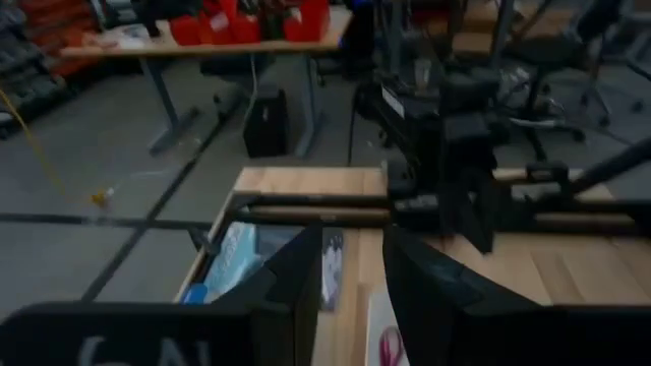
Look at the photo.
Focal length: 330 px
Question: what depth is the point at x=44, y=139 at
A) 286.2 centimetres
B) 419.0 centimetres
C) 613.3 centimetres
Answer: A

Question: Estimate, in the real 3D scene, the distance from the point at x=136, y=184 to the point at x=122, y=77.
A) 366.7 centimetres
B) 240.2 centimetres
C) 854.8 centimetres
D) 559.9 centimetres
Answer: B

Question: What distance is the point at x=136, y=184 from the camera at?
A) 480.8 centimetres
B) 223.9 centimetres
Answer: B

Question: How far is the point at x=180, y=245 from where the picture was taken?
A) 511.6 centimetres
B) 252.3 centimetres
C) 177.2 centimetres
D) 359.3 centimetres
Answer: C

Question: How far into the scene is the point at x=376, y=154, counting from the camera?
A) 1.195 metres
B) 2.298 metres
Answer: B

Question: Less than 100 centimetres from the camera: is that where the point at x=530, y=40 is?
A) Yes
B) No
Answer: B

